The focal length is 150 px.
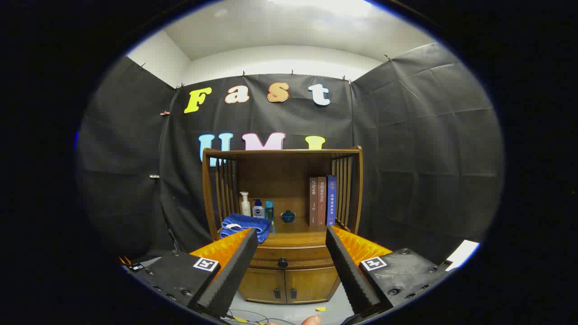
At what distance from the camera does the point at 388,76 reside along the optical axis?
0.835 m

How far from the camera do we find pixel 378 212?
0.954m

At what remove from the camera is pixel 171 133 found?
1053 millimetres

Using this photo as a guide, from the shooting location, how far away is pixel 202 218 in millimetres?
1094

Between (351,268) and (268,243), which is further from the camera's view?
(268,243)

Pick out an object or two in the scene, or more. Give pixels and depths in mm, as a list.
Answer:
- folded blue towel (246, 224): 534 mm
- small blue lidded pot (288, 216): 699 mm
- countertop (298, 232): 588 mm
- top shelf (280, 152): 485 mm
- small wooden cabinet (289, 275): 436 mm

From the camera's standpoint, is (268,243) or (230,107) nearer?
(268,243)

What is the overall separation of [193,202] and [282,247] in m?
1.053

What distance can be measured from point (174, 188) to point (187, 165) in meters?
0.302

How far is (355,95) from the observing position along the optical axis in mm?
1300

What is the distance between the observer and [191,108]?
1123 mm

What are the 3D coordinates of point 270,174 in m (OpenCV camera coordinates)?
(-0.121, 0.041, 0.810)

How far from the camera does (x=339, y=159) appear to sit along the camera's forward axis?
0.693 metres

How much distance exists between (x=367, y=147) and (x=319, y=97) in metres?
0.745

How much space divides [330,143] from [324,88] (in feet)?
2.415

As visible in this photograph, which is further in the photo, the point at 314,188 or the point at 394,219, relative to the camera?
the point at 394,219

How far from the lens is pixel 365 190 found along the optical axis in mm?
1100

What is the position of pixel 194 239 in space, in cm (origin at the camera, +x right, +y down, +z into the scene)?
(-94.9, 78.5, 104.3)
